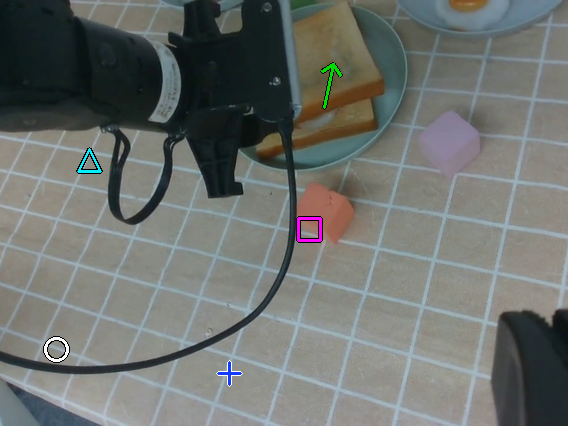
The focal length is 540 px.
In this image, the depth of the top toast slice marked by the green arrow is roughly 48.9 cm.
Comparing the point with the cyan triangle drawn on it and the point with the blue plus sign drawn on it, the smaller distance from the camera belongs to the point with the blue plus sign drawn on it.
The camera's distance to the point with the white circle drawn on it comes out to 53.5 cm.
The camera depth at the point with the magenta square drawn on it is 46.8 cm.
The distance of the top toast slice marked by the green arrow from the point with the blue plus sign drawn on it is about 28.8 cm.
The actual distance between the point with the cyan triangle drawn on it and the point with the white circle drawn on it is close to 20.5 cm.
